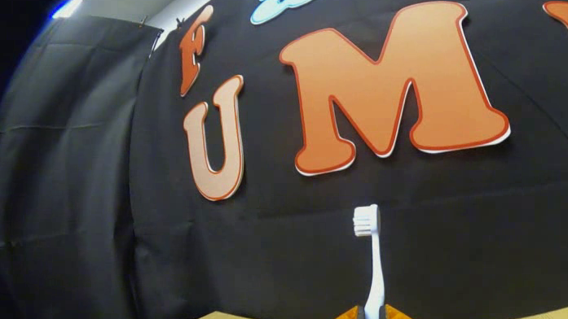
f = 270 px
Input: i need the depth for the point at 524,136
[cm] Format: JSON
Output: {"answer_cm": 27.8}
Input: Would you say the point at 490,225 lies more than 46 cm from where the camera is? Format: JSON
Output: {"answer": false}
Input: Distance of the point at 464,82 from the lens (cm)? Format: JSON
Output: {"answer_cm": 33.2}
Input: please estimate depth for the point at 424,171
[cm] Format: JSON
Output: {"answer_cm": 37.1}
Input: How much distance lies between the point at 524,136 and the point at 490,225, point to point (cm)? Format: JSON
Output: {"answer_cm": 16.9}
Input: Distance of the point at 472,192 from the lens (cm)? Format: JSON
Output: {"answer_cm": 32.6}
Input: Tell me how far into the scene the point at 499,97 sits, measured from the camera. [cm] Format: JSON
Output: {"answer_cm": 30.1}
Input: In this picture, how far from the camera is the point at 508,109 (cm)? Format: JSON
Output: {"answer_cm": 29.3}
